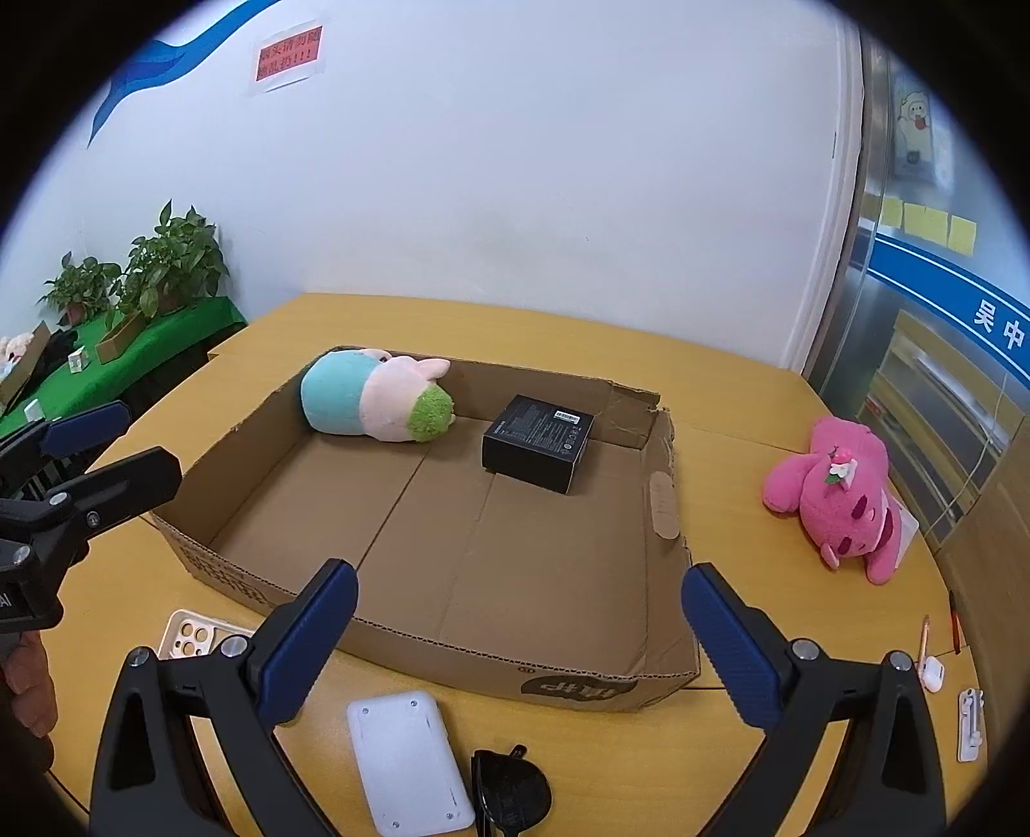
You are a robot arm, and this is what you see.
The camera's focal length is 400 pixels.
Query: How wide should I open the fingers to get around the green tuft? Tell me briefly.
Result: 0.04 m, roughly.
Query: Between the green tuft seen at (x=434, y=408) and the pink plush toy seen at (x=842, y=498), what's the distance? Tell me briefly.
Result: approx 0.48 m
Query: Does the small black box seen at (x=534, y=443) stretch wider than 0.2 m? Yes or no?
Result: no
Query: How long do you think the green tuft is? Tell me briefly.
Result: Estimated 0.06 m.
